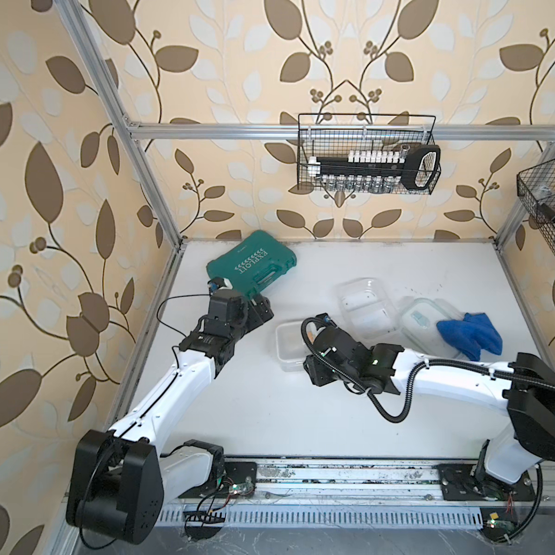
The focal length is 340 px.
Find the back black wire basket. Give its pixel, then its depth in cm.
(372, 154), 82.7 cm
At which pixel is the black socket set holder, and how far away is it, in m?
(363, 169), 0.864 m
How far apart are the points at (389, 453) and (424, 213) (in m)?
0.766
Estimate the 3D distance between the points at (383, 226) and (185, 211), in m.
0.694
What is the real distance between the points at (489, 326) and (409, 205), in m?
0.460
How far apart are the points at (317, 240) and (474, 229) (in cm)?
56.6
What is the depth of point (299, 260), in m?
1.170
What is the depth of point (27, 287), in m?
0.642
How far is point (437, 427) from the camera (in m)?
0.896
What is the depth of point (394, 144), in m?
0.952
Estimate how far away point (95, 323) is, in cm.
83.2
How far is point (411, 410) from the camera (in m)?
0.530
